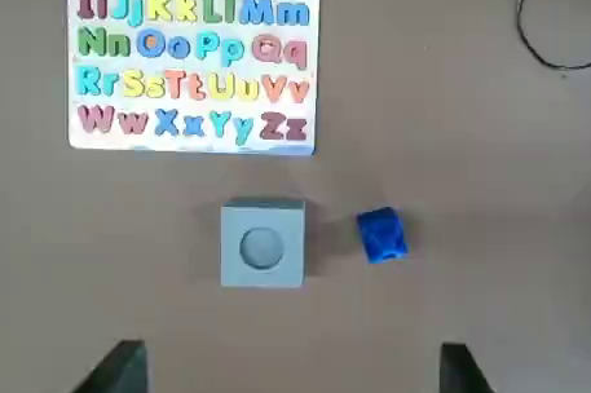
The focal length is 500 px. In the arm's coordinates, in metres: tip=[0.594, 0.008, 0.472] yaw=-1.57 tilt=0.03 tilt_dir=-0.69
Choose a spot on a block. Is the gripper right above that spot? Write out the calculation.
Block: pixel (261, 229)
Where the gripper would land: (314, 190)
Error right in the image ≈ -0.058 m
Error up in the image ≈ -0.036 m
Image right, in the arm's axes = (cos(yaw), sin(yaw)) = (cos(-1.57), sin(-1.57)) = (0.001, -1.000)
Image up, in the arm's axes = (-sin(yaw), cos(yaw)) = (1.000, 0.001)
Move = error right × image right + error up × image up = -0.058 × (0.001, -1.000) + (-0.036) × (1.000, 0.001) = (-0.036, 0.058) m
Goal = tip + move = (0.594, 0.008) + (-0.036, 0.058) = (0.558, 0.066) m
Distance to move = √((-0.036)² + 0.058²) = 0.068 m
Lined up (within 0.02 m)? 0.068 ≥ 0.02, so no
